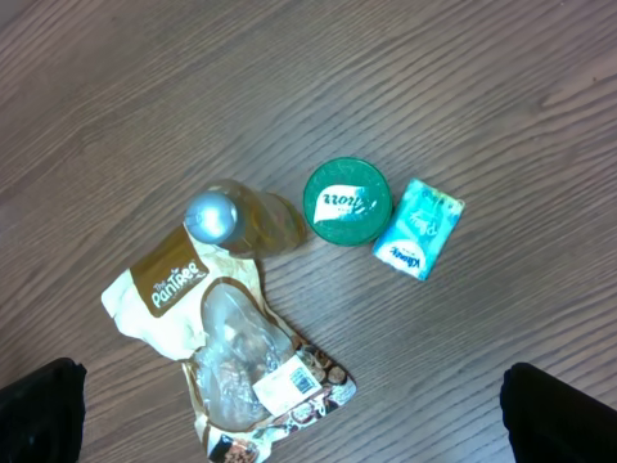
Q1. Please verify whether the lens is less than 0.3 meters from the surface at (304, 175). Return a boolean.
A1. False

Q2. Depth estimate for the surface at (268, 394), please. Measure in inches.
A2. Approx. 14.2 inches

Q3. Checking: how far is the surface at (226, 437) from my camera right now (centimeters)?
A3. Approx. 37.5 centimeters

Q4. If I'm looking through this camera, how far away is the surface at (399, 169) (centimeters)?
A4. Approx. 38.1 centimeters

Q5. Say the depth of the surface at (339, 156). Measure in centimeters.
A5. Approx. 39.0 centimeters

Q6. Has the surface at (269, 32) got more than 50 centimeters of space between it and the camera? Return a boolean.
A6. False

